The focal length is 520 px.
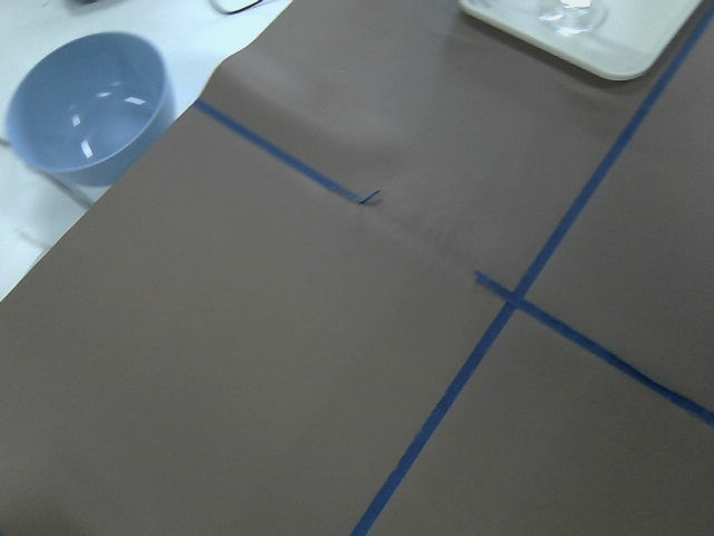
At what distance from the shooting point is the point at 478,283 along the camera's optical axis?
448 mm

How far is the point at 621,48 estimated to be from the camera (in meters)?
0.521

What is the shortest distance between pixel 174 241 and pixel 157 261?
0.025 m

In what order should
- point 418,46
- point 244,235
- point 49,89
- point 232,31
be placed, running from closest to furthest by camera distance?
point 244,235, point 418,46, point 49,89, point 232,31

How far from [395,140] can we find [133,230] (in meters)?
0.273

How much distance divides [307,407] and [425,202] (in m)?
0.212

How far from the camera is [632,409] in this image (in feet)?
1.299

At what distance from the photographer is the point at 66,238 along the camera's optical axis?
514 millimetres

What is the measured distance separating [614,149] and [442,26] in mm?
224

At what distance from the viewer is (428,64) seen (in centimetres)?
54.3

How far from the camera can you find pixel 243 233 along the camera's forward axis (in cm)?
49.3

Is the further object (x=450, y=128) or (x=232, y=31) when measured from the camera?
(x=232, y=31)

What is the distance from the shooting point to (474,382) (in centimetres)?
41.8

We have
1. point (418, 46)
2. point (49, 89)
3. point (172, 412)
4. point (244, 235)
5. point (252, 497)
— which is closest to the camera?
point (252, 497)

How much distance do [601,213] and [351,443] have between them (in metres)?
0.293

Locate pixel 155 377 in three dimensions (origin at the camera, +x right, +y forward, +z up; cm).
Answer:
(-17.6, 45.2, -9.3)

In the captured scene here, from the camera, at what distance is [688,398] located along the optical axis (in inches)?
15.53

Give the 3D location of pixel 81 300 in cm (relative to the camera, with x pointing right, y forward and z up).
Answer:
(-25.9, 48.8, -2.8)

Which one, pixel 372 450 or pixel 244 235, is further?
pixel 244 235

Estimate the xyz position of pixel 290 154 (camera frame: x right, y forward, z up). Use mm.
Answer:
(-67, 520, 117)

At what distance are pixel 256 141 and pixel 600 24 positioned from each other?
376 mm

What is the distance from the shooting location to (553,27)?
540 mm
